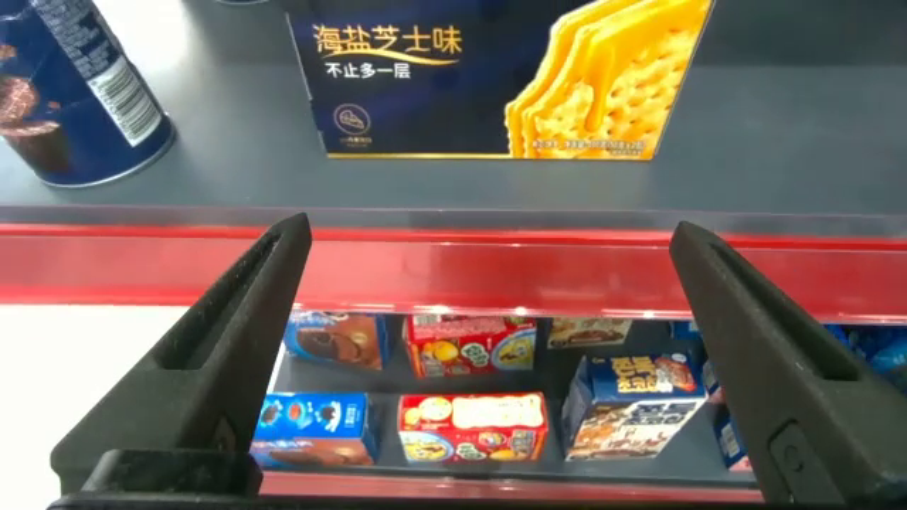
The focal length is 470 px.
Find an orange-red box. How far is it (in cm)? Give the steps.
Pixel: (458, 427)
Edges: (398, 429), (547, 426)
Apparent size = √((547 − 398)² + (429 − 426)²) = 149 px
Physical size ≈ 14.1 cm
Distance = focal length × physical size / apparent size = 470 × 14.1 / 149 = 44.5 cm
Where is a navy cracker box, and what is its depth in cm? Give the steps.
Pixel: (448, 78)
Edges: (305, 80), (682, 80)
Apparent size = 682 − 305 = 377 px
Physical size ≈ 15.0 cm
Distance = focal length × physical size / apparent size = 470 × 15.0 / 377 = 18.7 cm
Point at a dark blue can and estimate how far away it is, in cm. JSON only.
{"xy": [87, 126], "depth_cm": 18.9}
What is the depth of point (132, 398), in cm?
7.1
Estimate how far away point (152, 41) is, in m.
0.30
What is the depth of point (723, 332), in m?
0.10
